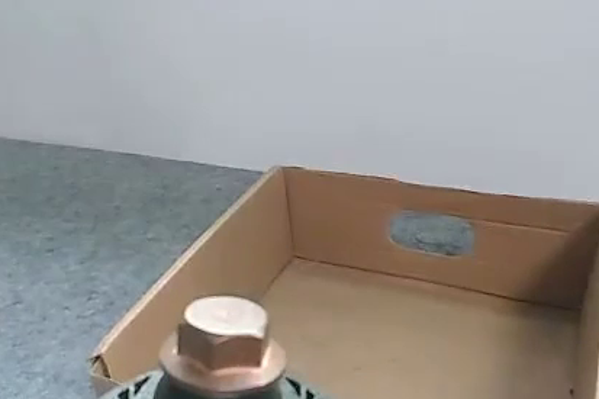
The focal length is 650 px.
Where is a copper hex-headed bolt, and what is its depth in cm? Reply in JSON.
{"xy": [222, 351], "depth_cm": 10.7}
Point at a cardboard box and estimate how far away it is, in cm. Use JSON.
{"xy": [416, 337], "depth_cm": 35.3}
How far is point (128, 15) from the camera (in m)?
0.496
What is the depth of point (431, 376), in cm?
32.9
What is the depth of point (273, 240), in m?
0.381
